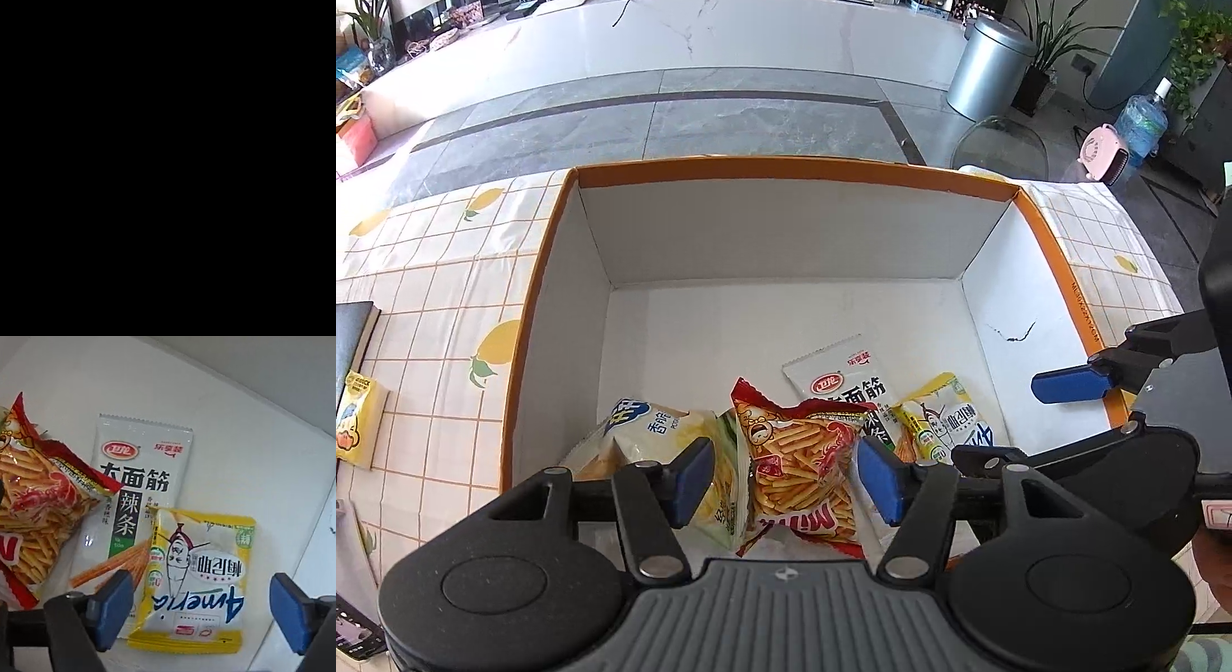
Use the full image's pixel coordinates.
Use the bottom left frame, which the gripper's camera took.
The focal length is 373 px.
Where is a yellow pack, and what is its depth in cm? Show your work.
Location: (195, 585)
Edge pixels: (181, 654), (197, 513)
Size in pixels = √((197 - 181)² + (654 - 513)²) = 142 px
Physical size ≈ 8.0 cm
Depth = focal length · physical size / size in pixels = 373 · 8.0 / 142 = 21.0 cm
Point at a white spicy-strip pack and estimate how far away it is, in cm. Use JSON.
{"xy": [139, 486], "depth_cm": 21.7}
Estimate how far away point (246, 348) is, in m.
0.213
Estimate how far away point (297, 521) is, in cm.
23.3
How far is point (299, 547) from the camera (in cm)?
22.9
